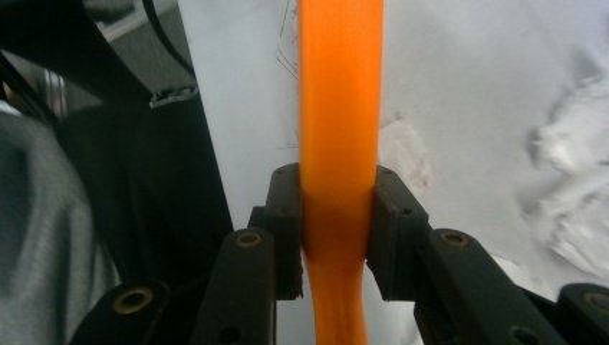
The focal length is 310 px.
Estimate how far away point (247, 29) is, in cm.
20.8
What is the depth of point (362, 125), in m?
0.084
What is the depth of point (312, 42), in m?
0.081
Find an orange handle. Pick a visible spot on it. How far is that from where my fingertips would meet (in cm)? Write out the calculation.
Where the fingertips would meet: pixel (328, 190), depth ≈ 11.2 cm
Orange handle: pixel (341, 23), depth ≈ 7.9 cm
Forward = object depth - fingertip depth = 7.9 - 11.2 = -3.3 cm
Right of the fingertips ≈ 0.1 cm
Down from the fingertips ≈ -4.4 cm
Distance = √(forward² + right² + down²) = √((-3.3)² + 0.1² + (-4.4)²) = 5.5 cm
